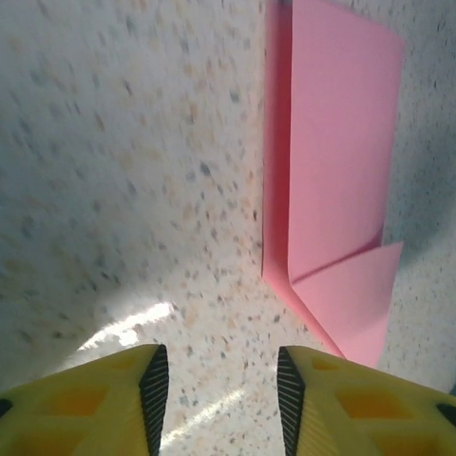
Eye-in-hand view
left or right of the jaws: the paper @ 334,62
Going by the photo, right.
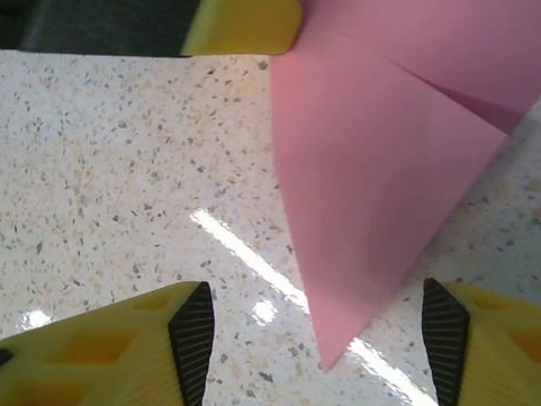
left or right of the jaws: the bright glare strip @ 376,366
Going by the photo, right.
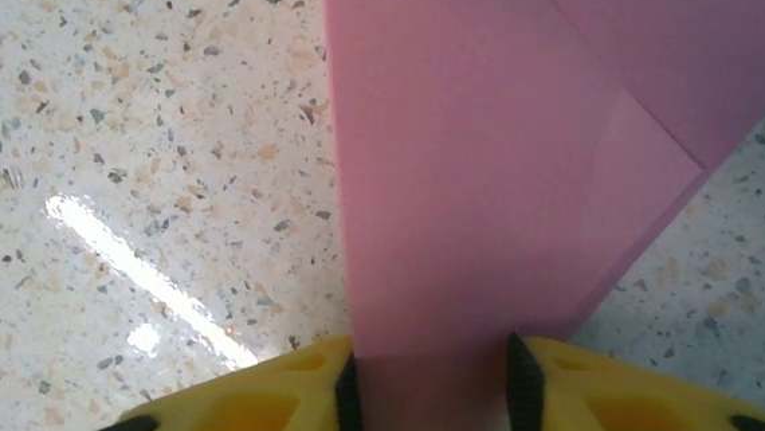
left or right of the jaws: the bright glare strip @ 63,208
Going by the photo, left.
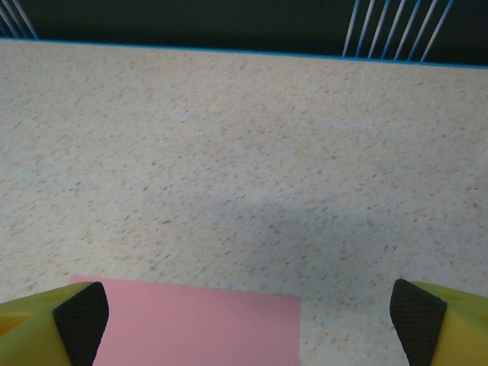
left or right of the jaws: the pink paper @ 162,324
Going by the photo, left.
